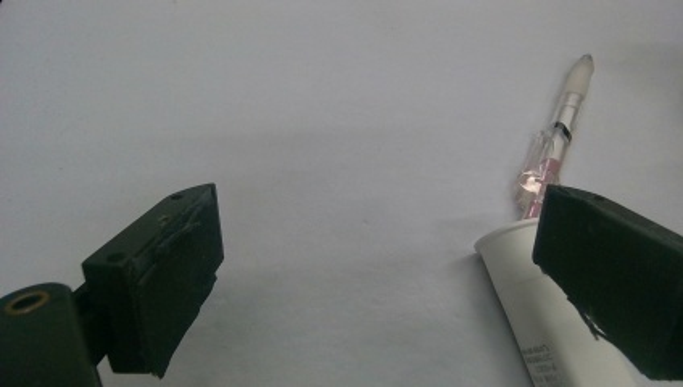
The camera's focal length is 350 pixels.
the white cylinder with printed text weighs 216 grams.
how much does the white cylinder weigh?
216 grams
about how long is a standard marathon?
a marathon is about 42.2 kilometres, or 26.2 miles, long.
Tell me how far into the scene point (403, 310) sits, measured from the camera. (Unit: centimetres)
11.8 centimeters
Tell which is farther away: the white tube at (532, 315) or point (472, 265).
Point (472, 265)
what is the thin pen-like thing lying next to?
a white cylinder with printed text
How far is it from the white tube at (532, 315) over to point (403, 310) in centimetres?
3.9 centimeters
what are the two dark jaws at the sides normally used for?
they're used for gripping and picking things up.
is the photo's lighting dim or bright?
dim
